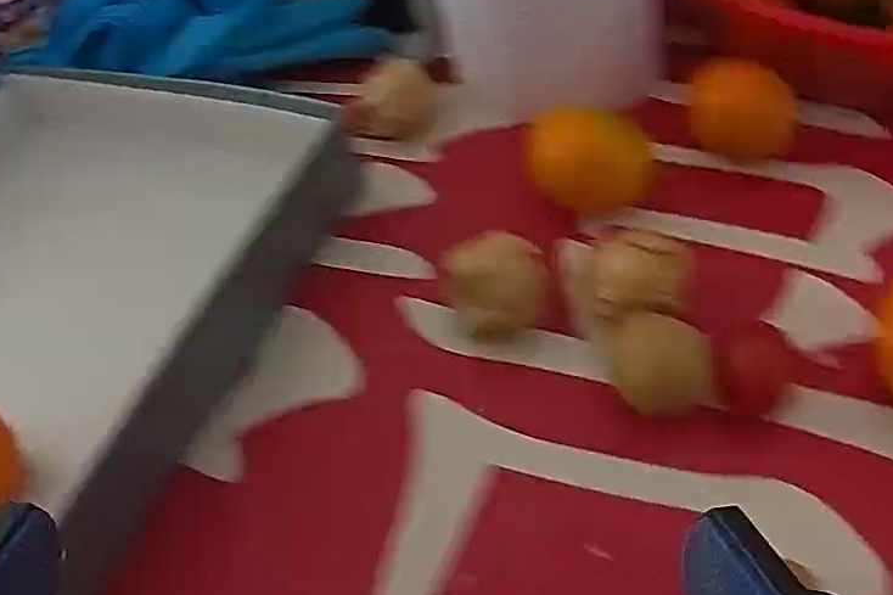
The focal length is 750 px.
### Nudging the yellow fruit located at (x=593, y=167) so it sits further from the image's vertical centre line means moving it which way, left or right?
right

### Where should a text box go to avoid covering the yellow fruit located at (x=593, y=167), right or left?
left

